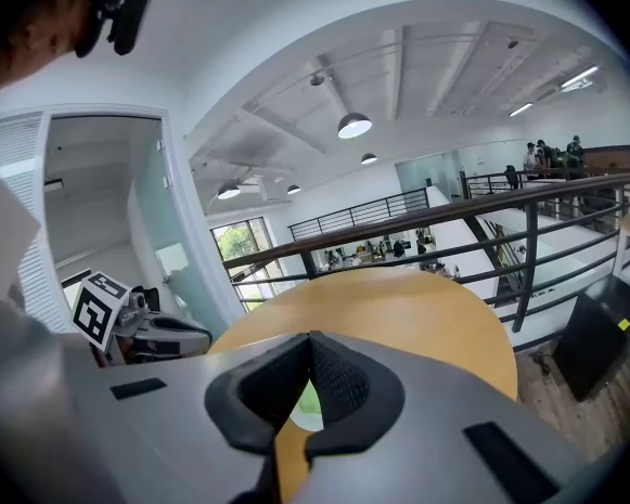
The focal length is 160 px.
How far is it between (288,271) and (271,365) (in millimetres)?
6690

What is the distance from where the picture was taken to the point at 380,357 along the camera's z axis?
7.0cm

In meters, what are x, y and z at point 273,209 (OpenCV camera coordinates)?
(-1.717, -1.762, 6.575)

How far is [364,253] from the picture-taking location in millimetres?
6989

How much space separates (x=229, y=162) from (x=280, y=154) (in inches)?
65.29

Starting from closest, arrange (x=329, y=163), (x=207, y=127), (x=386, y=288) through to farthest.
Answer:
1. (x=386, y=288)
2. (x=207, y=127)
3. (x=329, y=163)

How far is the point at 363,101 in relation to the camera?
10.894 ft

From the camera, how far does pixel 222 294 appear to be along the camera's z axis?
1.234 meters

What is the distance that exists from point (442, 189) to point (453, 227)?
2.822 metres

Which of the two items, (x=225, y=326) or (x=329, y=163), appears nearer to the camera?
(x=225, y=326)

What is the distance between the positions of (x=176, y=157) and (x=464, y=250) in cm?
208.6

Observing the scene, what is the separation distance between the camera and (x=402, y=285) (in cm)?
62.4

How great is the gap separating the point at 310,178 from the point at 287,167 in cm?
99.7

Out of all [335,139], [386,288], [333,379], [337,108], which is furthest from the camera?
[335,139]

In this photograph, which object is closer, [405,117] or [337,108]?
[337,108]

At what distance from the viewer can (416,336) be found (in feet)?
1.234

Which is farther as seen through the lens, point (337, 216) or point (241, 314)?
point (337, 216)

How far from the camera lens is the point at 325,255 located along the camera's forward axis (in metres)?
6.812

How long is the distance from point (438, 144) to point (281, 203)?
647.2 centimetres

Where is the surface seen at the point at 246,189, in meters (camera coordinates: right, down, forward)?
(-1.906, -1.751, 4.191)

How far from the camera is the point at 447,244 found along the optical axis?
381.4 centimetres

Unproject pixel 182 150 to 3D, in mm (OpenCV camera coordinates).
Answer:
(-1126, -861, 1020)

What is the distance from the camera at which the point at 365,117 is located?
1.849 meters
